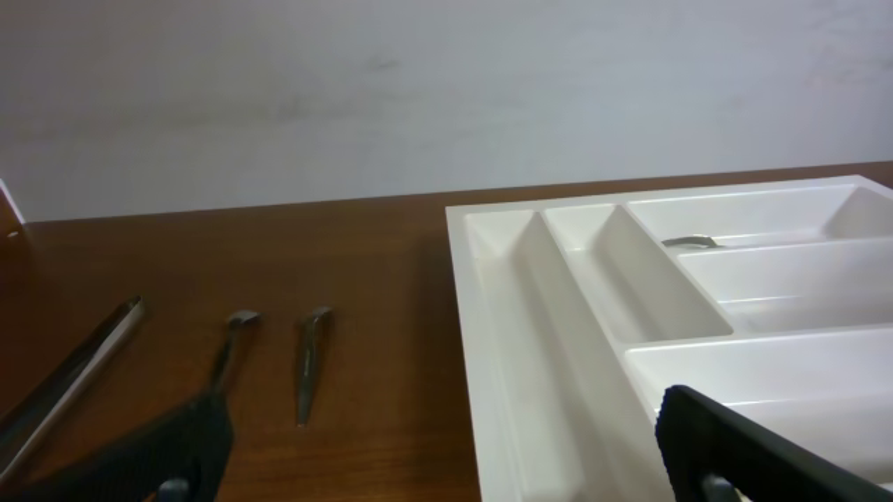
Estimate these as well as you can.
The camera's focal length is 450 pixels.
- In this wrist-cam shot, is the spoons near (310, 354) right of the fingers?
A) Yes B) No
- B)
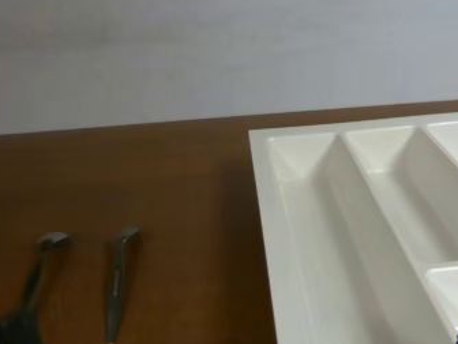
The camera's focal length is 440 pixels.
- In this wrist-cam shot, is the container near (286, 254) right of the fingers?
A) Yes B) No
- A)
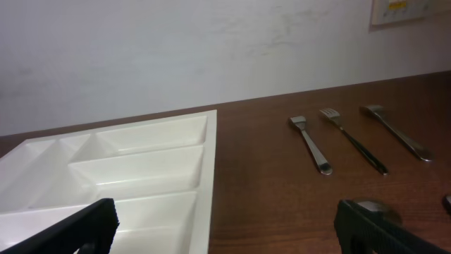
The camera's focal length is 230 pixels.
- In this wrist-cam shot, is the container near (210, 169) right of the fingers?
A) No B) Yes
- A)
